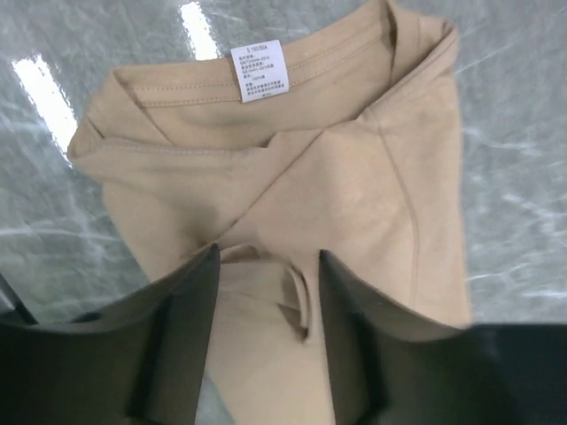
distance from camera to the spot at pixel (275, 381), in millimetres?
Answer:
approximately 279 millimetres
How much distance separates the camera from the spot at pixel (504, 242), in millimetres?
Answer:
approximately 326 millimetres
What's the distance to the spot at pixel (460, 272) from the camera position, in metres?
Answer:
approximately 0.316 metres
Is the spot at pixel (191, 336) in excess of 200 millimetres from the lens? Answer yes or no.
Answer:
no
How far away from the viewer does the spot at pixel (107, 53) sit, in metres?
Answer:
approximately 0.182 metres
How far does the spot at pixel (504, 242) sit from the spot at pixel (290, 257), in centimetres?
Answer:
approximately 22.2 centimetres
